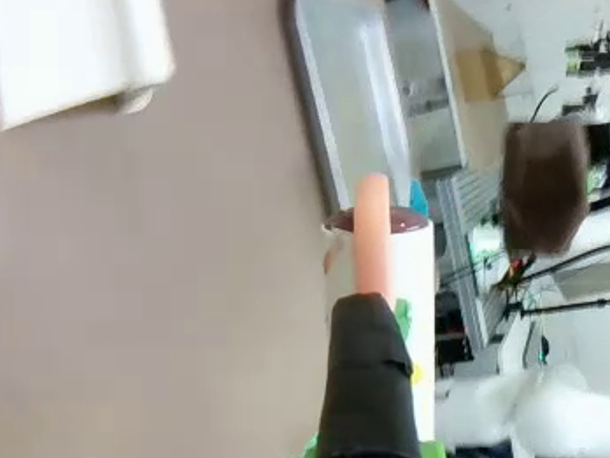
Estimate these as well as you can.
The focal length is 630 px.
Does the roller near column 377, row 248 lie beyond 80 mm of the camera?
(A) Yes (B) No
A
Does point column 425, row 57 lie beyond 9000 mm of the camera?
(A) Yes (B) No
B
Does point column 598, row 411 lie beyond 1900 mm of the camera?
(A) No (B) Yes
A
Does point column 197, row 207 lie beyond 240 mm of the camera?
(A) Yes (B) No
A
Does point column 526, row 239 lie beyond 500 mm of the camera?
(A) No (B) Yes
B
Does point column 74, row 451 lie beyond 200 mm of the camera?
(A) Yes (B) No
A
